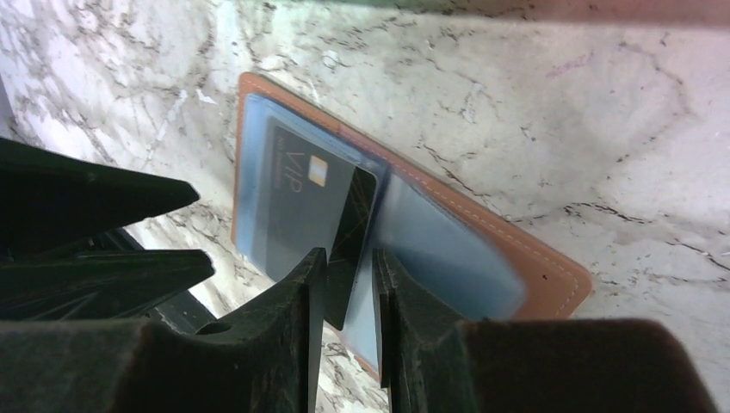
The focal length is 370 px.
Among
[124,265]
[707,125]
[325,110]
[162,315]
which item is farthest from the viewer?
[162,315]

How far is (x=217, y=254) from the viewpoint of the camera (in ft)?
0.837

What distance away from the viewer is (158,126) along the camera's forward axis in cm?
24.8

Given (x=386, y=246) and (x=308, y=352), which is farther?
(x=386, y=246)

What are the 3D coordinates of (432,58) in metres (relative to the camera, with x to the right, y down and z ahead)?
(0.020, -0.047, 0.116)

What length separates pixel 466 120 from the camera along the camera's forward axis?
0.380 feet

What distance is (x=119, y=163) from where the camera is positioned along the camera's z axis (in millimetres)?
318

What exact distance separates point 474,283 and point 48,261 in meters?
0.135

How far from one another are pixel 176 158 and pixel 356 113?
16.1 centimetres

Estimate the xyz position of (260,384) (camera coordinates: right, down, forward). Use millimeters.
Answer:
(-16, 26, 56)

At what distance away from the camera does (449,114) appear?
0.119 meters

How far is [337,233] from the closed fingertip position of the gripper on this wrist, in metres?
0.013

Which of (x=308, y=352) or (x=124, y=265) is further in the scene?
(x=124, y=265)

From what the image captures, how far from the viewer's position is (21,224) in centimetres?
13.5

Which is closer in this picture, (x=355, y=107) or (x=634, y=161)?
(x=634, y=161)

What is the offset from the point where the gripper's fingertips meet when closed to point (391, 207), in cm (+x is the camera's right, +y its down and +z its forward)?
(1.6, -1.9, -0.9)

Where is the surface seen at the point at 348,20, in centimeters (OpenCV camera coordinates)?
(-0.7, -6.6, 13.0)

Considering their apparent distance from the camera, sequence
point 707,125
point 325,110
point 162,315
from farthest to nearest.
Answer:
point 162,315 > point 325,110 > point 707,125

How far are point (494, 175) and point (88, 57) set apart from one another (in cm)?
32.7

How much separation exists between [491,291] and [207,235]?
19.8 cm

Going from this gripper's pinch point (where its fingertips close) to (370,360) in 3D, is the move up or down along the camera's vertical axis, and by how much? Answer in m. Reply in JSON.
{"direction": "down", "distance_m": 0.053}

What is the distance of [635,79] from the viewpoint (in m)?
0.087

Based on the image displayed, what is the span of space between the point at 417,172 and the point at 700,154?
0.250ft

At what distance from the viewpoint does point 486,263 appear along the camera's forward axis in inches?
4.89

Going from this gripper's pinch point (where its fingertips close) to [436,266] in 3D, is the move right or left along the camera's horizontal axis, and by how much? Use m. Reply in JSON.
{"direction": "right", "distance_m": 0.032}

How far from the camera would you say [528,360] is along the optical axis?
32mm

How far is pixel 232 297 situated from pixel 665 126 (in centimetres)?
25.5
